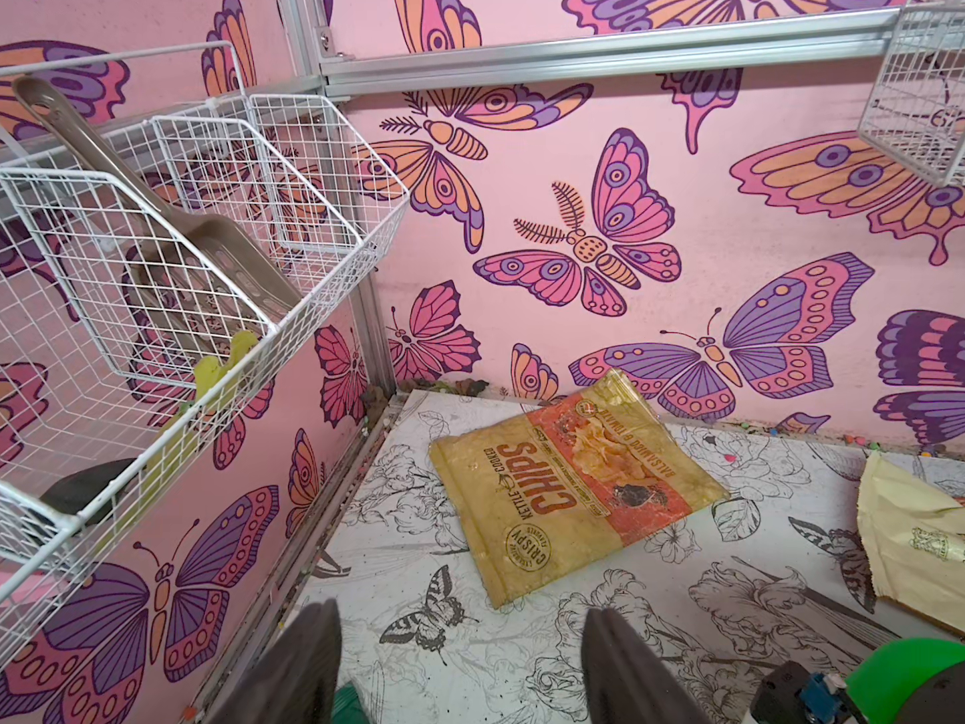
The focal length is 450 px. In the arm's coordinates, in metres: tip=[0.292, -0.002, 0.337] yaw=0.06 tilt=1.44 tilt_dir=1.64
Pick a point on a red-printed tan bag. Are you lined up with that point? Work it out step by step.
Red-printed tan bag: at (578, 495)
Going straight down, the gripper lands: below the picture
Error right in the picture ≈ 0.110 m
Error up in the picture ≈ 0.295 m
Picture right, in the arm's axes = (cos(yaw), sin(yaw)) = (cos(0.06), sin(0.06)) = (0.998, 0.060)
Picture up, in the arm's axes = (-sin(yaw), cos(yaw)) = (-0.060, 0.998)
Move = error right × picture right + error up × picture up = 0.110 × (0.998, 0.060) + 0.295 × (-0.060, 0.998) = (0.092, 0.301) m
Target = tip + move = (0.292, -0.002) + (0.092, 0.301) = (0.384, 0.299) m
Length of the move = √(0.092² + 0.301²) = 0.315 m
Lined up (within 0.02 m)? 0.315 ≥ 0.02, so no
